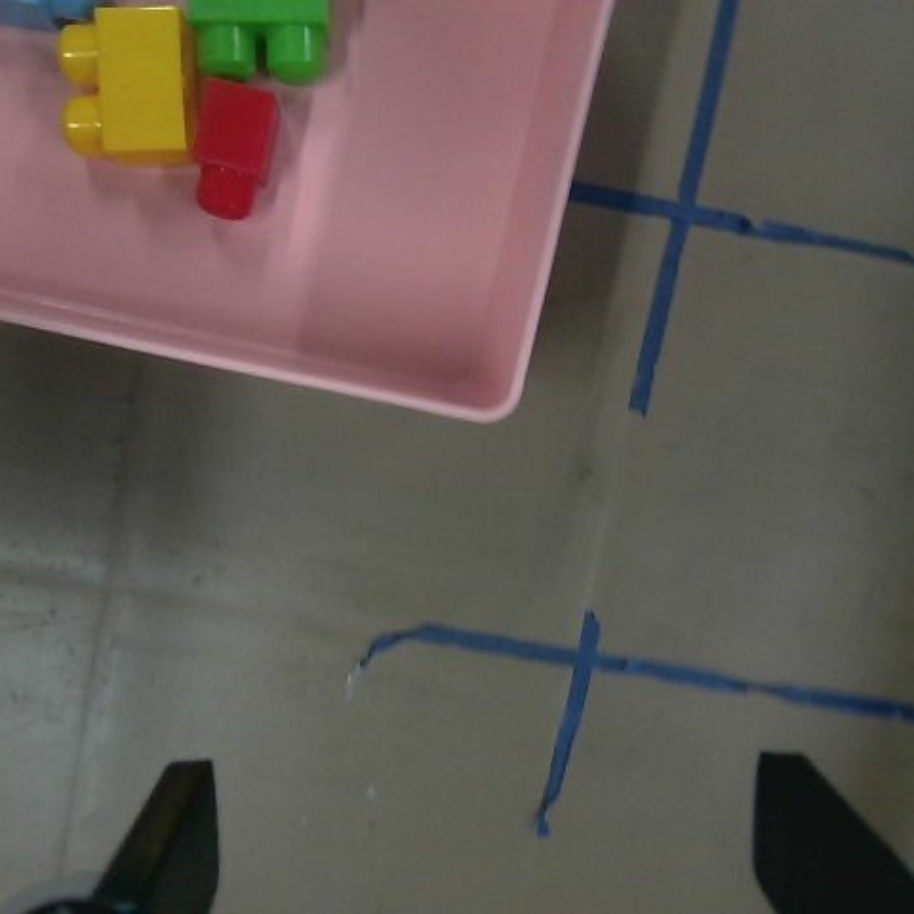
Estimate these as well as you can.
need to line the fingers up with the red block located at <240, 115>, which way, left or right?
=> The answer is left.
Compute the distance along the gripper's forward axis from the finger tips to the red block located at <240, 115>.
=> 262 millimetres in the pointing direction.
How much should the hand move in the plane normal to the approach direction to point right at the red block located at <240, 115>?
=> It's 92 millimetres left and 185 millimetres up.
